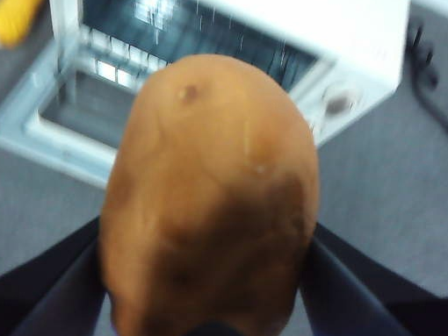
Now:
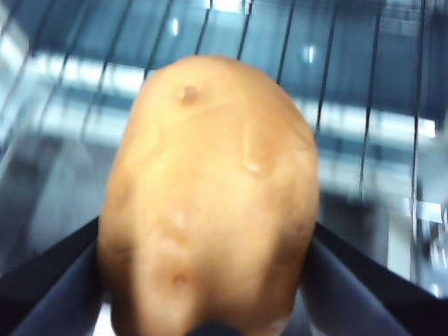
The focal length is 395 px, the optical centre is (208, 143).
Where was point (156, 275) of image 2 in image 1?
moved
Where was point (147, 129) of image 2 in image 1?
moved
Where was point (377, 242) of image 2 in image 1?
hidden
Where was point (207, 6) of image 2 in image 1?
[178, 33]
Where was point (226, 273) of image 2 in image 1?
moved
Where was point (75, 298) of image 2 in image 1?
on the gripper
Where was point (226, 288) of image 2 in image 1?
moved
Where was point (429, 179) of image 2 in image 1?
hidden
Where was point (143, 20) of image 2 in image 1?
[144, 30]
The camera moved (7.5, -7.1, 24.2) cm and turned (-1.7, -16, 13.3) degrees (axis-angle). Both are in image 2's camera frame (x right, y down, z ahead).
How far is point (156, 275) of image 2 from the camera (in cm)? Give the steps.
Match in image 1: it moved, so can't triangulate
Depth ≈ 8.1 cm
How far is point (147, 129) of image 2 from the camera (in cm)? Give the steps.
Match in image 1: it moved, so can't triangulate
Depth ≈ 9.0 cm
